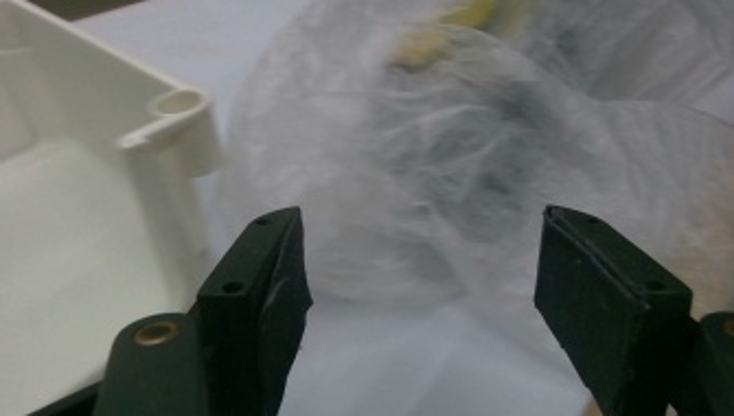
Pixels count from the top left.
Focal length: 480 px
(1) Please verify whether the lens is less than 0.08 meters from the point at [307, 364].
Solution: no
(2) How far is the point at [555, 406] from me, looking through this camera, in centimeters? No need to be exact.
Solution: 16 centimeters
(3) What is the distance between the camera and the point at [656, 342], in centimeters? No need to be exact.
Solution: 7 centimeters
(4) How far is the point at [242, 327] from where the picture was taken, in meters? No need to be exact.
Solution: 0.07 meters
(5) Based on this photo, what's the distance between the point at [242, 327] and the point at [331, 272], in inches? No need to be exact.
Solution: 5 inches
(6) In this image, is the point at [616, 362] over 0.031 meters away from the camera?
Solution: yes
